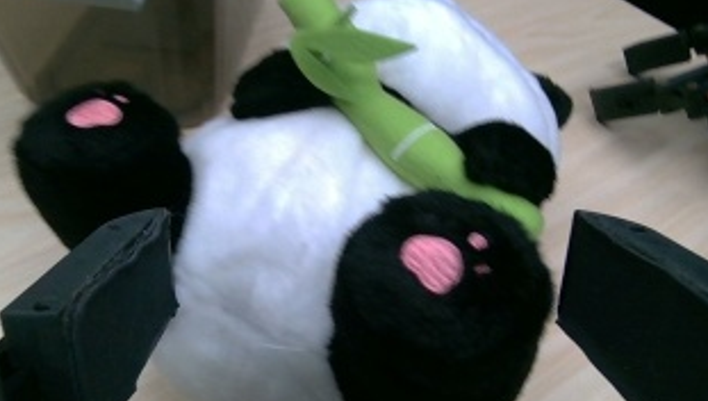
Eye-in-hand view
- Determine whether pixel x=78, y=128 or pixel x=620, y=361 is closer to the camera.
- pixel x=620, y=361
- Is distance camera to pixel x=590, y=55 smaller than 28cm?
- no
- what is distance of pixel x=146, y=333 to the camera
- 8.3cm
